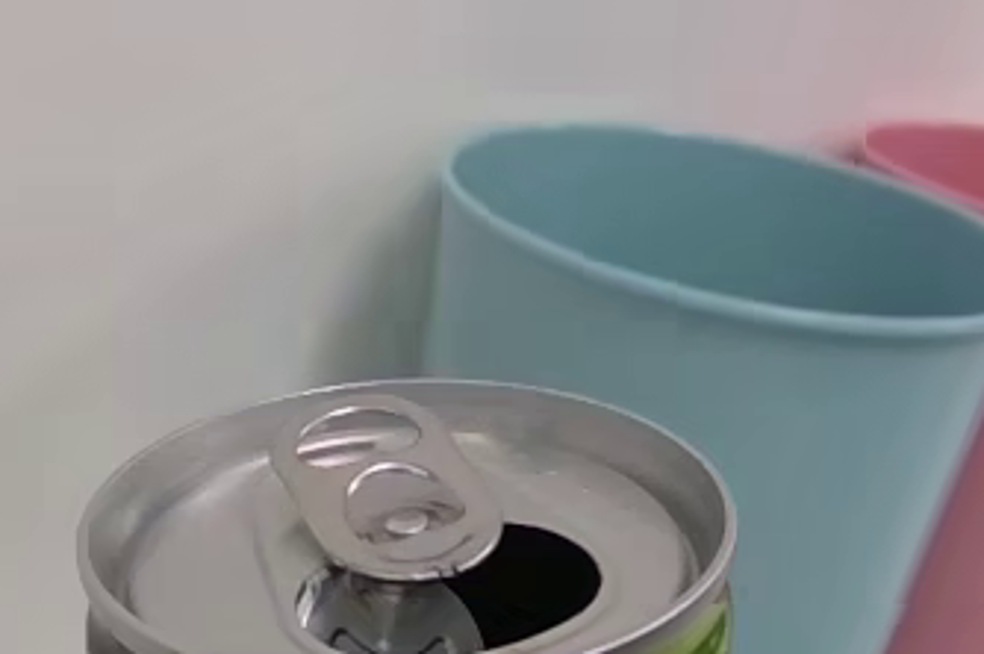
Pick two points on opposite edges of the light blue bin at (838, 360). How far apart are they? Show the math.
Actual size: about 14.5 cm
Edges: (430, 307), (925, 535)
Apparent size = sqrt((925 - 430)^2 + (535 - 307)^2) = 545 px
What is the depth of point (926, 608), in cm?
39.8
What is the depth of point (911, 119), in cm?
45.9
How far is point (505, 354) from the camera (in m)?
0.285
